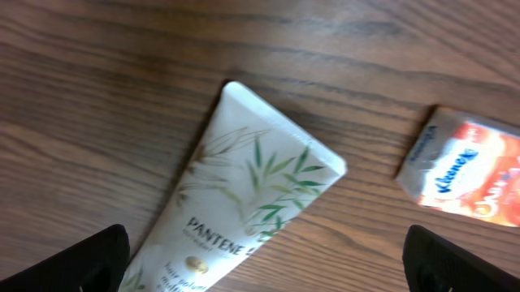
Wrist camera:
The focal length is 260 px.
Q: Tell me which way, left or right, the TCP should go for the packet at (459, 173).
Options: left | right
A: right
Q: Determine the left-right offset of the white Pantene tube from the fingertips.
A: 0.2 cm to the right.
